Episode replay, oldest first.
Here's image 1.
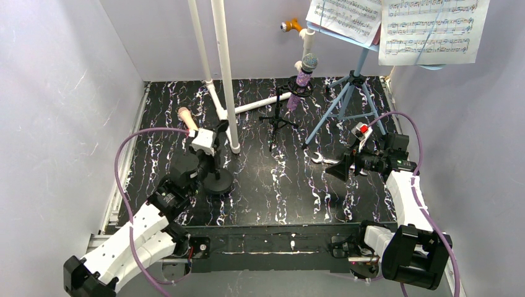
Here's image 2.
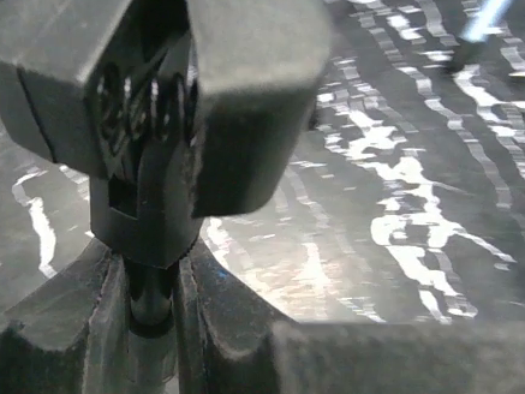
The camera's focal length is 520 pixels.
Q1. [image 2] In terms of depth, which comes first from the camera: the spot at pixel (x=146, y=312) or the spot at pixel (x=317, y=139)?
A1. The spot at pixel (x=146, y=312).

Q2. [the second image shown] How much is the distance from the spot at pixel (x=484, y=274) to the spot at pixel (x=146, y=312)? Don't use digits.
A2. Twenty-six centimetres.

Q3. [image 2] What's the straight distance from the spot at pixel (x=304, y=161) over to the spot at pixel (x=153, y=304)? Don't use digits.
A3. Twenty-four centimetres.

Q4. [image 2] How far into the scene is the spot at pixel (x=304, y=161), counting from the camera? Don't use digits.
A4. Thirty-five centimetres.

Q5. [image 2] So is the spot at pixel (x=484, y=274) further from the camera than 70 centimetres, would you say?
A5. No.

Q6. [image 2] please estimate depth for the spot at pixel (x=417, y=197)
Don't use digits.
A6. Thirty-five centimetres.

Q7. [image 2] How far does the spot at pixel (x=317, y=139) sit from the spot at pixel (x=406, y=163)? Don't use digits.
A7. Six centimetres.

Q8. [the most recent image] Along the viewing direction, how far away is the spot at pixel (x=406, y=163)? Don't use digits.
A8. Thirty-six centimetres.

